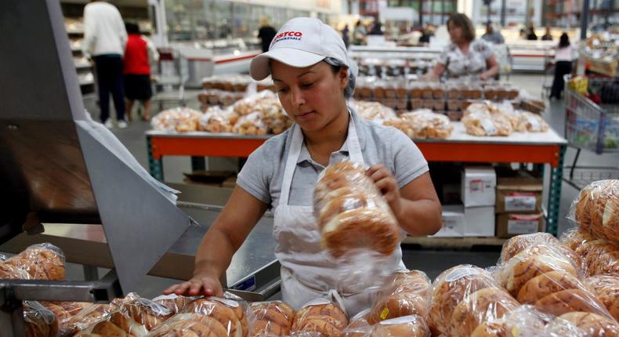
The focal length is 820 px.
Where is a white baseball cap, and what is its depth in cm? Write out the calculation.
Pixel: (302, 47)
Endpoints: (251, 59), (343, 41)
Apparent size = sqrt((343 - 251)^2 + (59 - 41)^2) = 94 px
True size ≈ 25.3 cm
Distance = focal length * true size / apparent size = 820 * 25.3 / 94 = 220.7 cm
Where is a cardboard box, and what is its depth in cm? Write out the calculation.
Pixel: (519, 224)
Endpoints: (497, 226), (544, 221)
Apparent size = sqrt((544 - 497)^2 + (226 - 221)^2) = 47 px
True size ≈ 24.0 cm
Distance = focal length * true size / apparent size = 820 * 24.0 / 47 = 418.7 cm
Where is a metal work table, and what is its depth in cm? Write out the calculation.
Pixel: (431, 150)
Endpoints: (149, 144), (562, 160)
Apparent size = sqrt((562 - 149)^2 + (160 - 144)^2) = 413 px
True size ≈ 200.8 cm
Distance = focal length * true size / apparent size = 820 * 200.8 / 413 = 398.7 cm
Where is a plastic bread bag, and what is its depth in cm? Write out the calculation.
Pixel: (353, 212)
Endpoints: (324, 169), (384, 255)
Apparent size = sqrt((384 - 324)^2 + (255 - 169)^2) = 105 px
True size ≈ 24.4 cm
Distance = focal length * true size / apparent size = 820 * 24.4 / 105 = 190.6 cm
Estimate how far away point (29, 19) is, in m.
1.70
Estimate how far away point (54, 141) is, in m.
1.77
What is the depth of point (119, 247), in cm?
179.0
